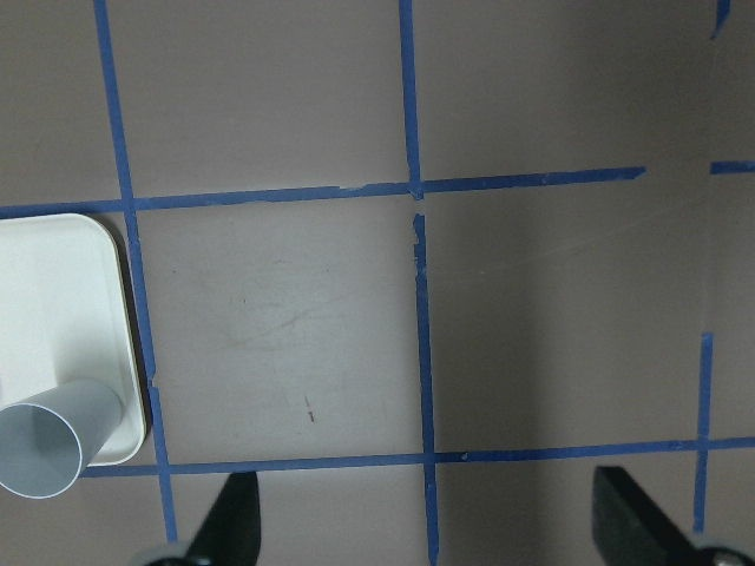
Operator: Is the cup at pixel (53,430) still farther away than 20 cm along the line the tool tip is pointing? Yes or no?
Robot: yes
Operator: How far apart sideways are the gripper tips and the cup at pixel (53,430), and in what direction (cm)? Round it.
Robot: 29 cm to the left
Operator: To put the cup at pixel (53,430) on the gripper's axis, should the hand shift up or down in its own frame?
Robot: down
